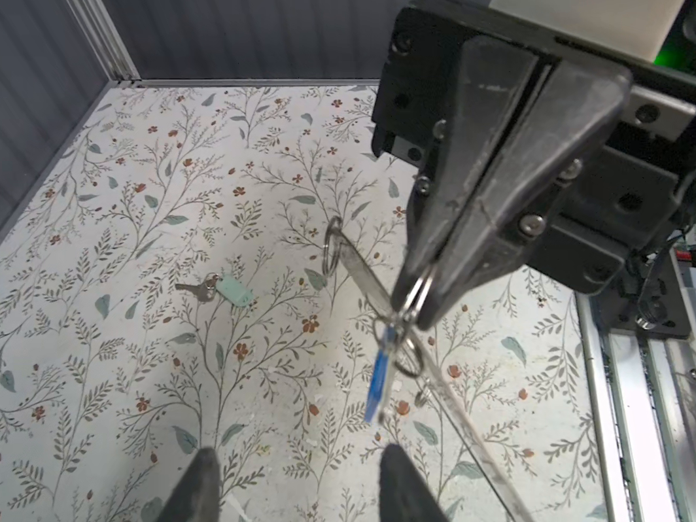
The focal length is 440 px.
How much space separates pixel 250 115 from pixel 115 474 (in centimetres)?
46.6

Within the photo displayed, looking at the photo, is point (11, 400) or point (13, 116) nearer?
point (11, 400)

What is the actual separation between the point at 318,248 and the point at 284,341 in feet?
0.358

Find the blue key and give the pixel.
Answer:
(379, 387)

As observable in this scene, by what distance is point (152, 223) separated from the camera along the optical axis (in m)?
0.550

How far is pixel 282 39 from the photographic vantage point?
69.0 cm

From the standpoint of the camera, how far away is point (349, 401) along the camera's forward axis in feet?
1.374

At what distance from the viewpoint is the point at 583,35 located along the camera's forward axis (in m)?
0.146

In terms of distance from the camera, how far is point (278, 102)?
2.142ft

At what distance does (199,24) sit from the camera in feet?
2.269

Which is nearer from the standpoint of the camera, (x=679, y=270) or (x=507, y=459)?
(x=507, y=459)

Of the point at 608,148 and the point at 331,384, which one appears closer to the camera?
the point at 608,148

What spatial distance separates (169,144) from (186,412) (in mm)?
380

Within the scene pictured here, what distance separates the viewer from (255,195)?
1.837ft

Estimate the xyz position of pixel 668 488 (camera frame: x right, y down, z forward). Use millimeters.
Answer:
(234, 155, 375)

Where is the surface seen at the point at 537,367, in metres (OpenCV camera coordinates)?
(0.164, 0.086, 0.424)

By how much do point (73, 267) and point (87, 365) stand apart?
137 millimetres

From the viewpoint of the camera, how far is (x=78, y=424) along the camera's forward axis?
16.66 inches
